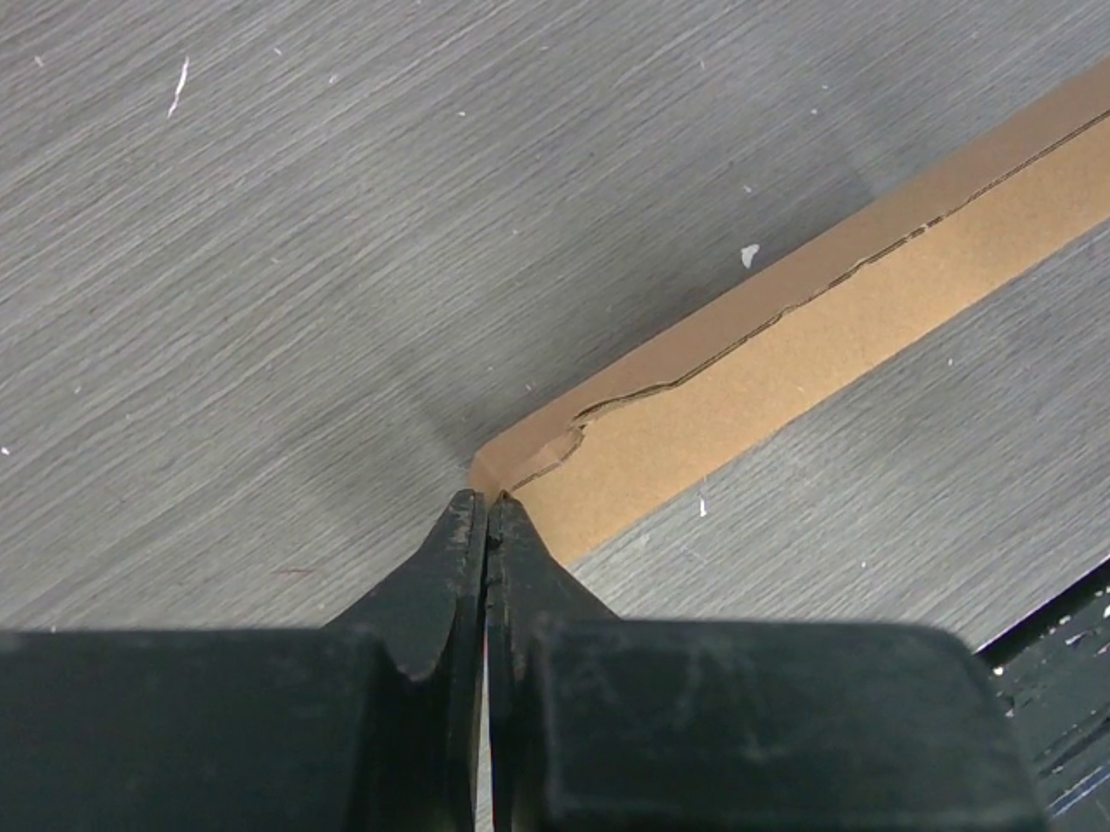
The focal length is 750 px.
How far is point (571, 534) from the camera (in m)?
0.167
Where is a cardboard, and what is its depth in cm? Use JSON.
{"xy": [626, 441], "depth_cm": 16.4}
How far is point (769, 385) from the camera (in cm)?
16.8
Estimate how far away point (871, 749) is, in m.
0.030
